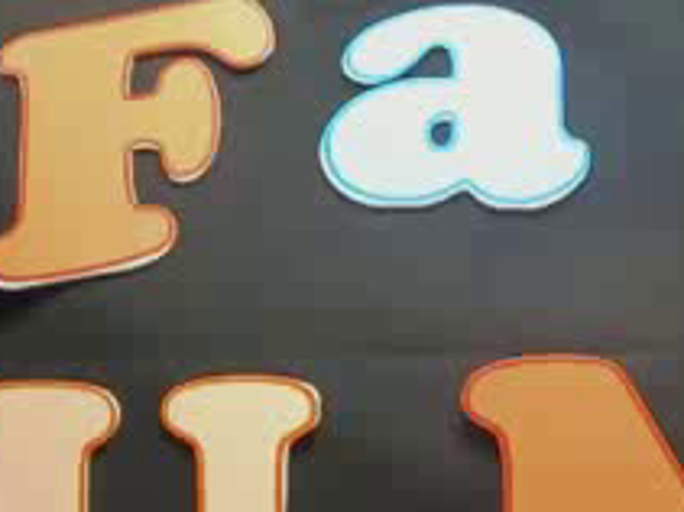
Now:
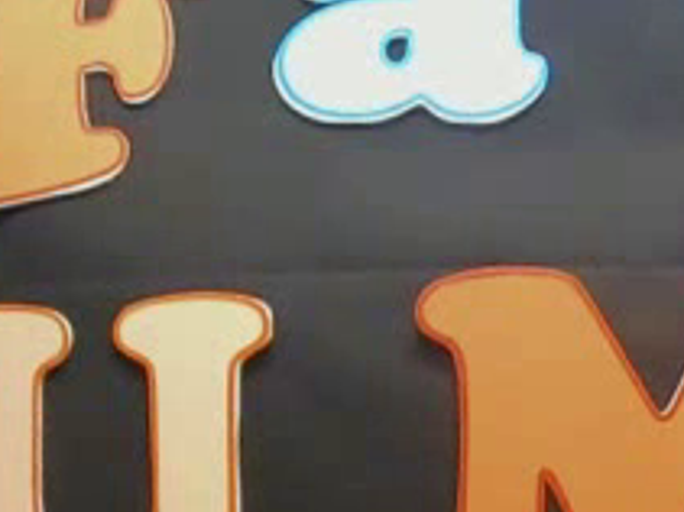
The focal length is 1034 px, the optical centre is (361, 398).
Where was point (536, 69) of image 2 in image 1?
[579, 155]
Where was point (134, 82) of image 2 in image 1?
[181, 160]
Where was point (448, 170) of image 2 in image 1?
[494, 255]
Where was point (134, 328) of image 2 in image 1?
[182, 408]
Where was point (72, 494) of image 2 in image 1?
out of view
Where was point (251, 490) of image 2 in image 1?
out of view
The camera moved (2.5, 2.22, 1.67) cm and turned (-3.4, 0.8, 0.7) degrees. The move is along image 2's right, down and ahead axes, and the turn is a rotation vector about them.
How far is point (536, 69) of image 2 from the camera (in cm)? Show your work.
Same point in image 1: (579, 155)
Lens distortion: too large to triangulate
Depth by eye ≈ 80.4 cm
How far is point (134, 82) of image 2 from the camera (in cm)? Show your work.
Same point in image 1: (181, 160)
Lens distortion: too large to triangulate
Depth by eye ≈ 85.4 cm
